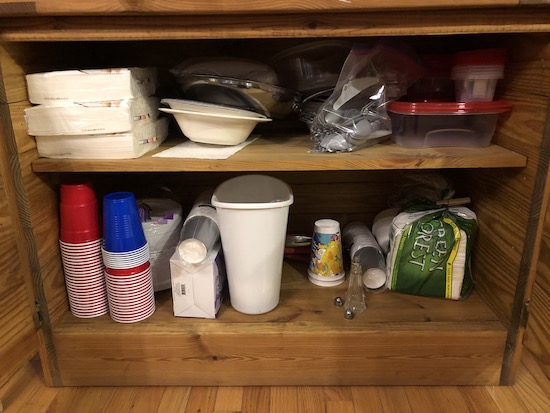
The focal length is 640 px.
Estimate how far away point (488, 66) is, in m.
1.26
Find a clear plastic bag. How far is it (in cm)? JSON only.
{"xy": [364, 97], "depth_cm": 132.0}
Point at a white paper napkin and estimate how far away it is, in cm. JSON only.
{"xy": [203, 150], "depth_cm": 129.3}
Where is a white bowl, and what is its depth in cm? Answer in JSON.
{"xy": [215, 126], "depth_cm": 128.3}
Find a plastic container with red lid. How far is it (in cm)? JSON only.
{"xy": [445, 123], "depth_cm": 129.2}
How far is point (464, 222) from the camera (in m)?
1.35
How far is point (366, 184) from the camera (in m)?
1.58
